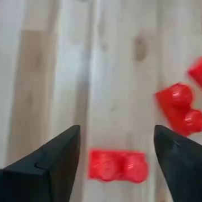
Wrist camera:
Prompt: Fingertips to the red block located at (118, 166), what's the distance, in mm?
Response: About 97 mm

